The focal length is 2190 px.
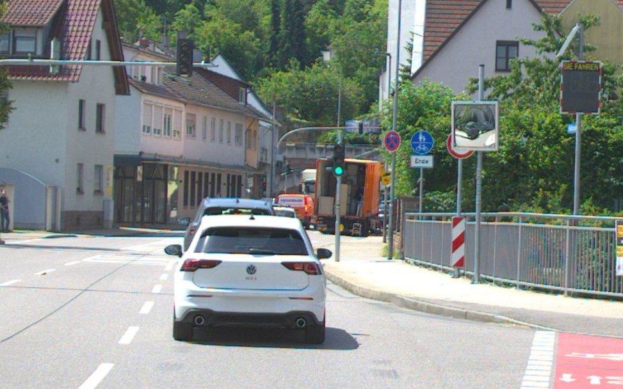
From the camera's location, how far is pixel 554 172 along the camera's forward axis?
198 feet

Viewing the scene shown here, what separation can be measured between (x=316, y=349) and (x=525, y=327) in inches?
216

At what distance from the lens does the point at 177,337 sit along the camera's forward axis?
2555cm

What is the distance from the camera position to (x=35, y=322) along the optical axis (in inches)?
1072

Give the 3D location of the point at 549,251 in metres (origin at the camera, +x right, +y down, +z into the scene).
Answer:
(3.98, 0.95, 36.71)

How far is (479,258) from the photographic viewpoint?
44.0m

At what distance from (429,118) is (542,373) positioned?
41.5 m

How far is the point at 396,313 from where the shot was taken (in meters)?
31.1

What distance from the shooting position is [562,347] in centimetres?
2599

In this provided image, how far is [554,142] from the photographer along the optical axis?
61063 millimetres

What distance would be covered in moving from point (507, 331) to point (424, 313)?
3.36 meters

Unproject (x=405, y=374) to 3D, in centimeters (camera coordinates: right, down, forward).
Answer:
(91, 174, 2124)

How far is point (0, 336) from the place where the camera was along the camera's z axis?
2414 centimetres

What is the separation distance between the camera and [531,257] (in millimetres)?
37730

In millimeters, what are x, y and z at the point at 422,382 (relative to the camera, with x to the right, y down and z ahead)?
(1034, 1755, 20479)
